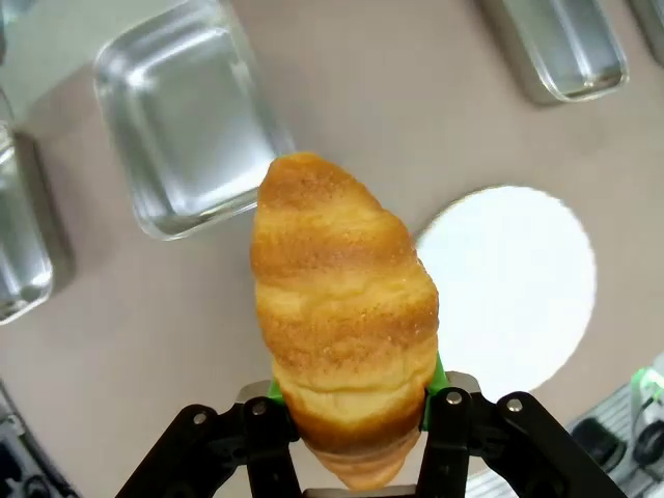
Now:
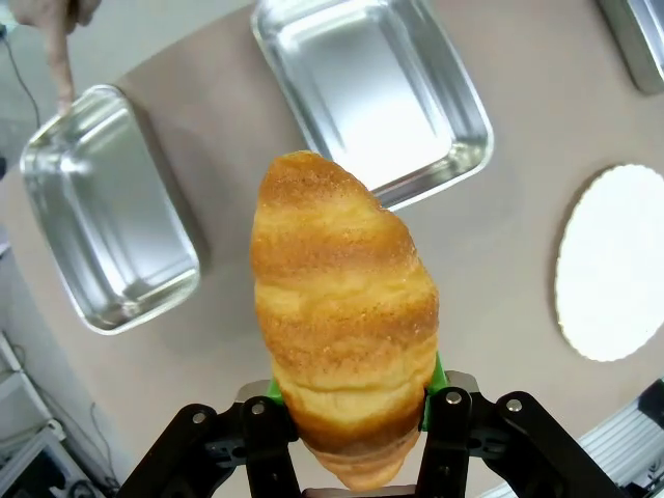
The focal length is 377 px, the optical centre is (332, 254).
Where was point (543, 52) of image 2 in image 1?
[397, 66]
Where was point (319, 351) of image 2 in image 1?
moved
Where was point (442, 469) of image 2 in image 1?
on the gripper
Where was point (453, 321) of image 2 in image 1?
hidden
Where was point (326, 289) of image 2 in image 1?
moved
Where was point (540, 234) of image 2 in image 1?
hidden
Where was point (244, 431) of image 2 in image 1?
on the gripper
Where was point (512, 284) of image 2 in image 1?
hidden
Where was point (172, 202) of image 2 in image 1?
[35, 222]
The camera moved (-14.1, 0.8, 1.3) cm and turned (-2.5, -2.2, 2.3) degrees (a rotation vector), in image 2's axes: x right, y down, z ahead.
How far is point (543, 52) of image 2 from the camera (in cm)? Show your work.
Same point in image 1: (397, 66)
Lens distortion: too large to triangulate
Estimated depth ≈ 28.8 cm
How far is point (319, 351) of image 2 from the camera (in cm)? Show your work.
Same point in image 1: it moved, so can't triangulate
Estimated depth ≈ 10.0 cm
